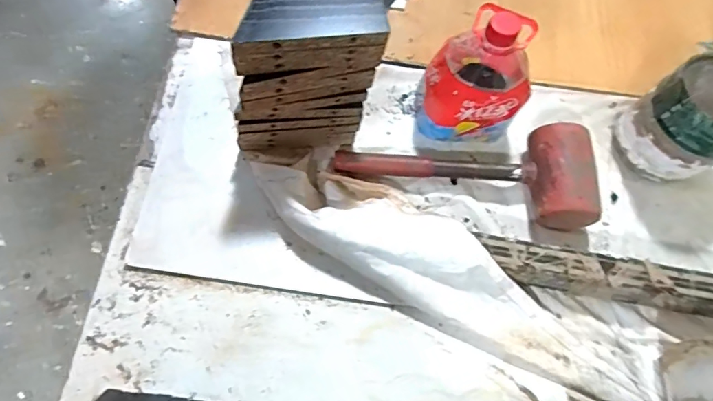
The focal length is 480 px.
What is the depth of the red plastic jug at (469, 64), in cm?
51.4
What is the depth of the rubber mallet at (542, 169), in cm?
51.2
